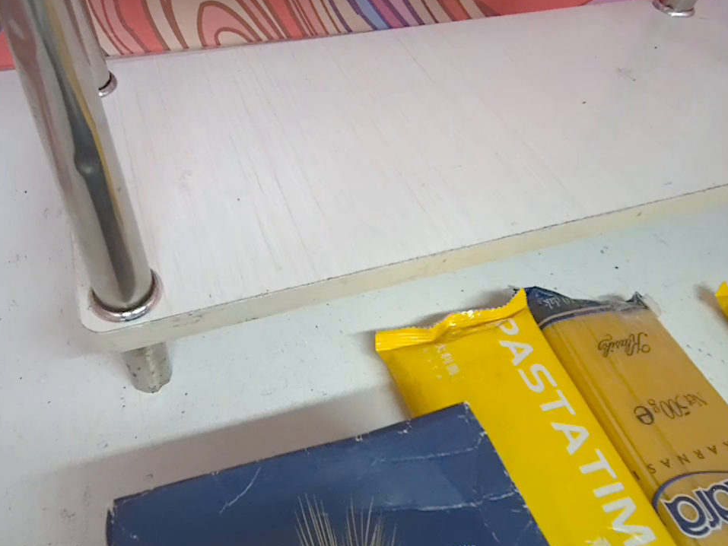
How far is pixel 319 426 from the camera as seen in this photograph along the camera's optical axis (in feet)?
0.848

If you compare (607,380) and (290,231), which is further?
(607,380)

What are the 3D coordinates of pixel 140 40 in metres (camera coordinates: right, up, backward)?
(-0.215, 0.206, -0.480)

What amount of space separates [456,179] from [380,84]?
9.2cm

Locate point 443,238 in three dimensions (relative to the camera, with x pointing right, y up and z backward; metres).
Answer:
(0.037, 0.015, -0.265)

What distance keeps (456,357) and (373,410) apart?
0.049m

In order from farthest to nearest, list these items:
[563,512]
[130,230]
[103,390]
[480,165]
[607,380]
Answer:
[480,165], [607,380], [103,390], [563,512], [130,230]

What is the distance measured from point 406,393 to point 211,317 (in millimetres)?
110

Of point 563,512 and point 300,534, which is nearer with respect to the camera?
point 300,534

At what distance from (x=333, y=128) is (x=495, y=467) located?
20.0 cm

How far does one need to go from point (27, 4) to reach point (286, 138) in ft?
0.586

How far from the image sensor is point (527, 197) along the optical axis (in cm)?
29.5

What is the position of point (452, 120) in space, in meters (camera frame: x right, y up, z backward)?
(0.051, 0.085, -0.330)

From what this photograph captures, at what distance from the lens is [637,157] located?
1.092 ft

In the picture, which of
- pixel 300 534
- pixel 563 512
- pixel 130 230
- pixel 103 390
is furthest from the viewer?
pixel 103 390

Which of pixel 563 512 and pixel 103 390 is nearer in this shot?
pixel 563 512

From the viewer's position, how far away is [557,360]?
0.919 ft

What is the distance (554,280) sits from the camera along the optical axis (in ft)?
1.156

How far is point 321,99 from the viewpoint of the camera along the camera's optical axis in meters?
0.325

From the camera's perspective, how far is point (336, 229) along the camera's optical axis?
258 millimetres

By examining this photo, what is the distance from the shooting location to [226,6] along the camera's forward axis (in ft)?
1.630

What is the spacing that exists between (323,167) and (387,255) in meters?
0.066

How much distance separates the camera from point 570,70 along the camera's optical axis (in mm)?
388
